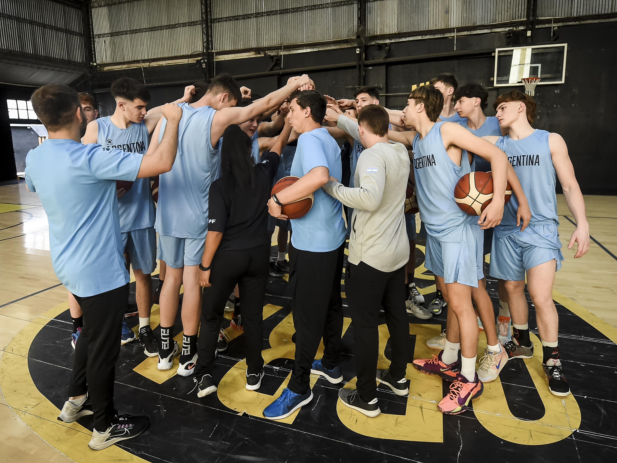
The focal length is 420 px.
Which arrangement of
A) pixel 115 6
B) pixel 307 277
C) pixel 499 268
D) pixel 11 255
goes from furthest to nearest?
pixel 115 6
pixel 11 255
pixel 499 268
pixel 307 277

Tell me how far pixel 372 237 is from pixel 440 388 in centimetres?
123

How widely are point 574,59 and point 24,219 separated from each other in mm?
13869

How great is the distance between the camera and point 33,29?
15112 mm

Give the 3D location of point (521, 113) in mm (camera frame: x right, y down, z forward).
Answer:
(1446, -800, 2788)

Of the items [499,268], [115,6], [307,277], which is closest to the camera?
[307,277]

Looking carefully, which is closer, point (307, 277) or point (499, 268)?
point (307, 277)

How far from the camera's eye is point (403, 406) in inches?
103

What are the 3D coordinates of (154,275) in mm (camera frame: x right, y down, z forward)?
(-1913, 549, 5248)

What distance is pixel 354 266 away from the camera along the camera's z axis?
7.97 ft

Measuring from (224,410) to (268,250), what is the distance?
1.02 meters

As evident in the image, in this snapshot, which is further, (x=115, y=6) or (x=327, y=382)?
(x=115, y=6)

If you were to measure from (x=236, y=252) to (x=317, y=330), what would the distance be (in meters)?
0.68

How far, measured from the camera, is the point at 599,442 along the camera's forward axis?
2.23m

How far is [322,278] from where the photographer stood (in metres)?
2.48

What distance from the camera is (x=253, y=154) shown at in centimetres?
302

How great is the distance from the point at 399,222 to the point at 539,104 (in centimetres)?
1116

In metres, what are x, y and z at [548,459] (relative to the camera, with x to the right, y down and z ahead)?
(1.23, 1.17, 2.13)

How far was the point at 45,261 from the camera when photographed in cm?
594

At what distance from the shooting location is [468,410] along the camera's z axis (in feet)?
8.35

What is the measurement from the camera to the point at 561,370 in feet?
9.34

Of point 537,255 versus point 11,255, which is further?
point 11,255

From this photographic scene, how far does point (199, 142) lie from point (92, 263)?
3.63 ft
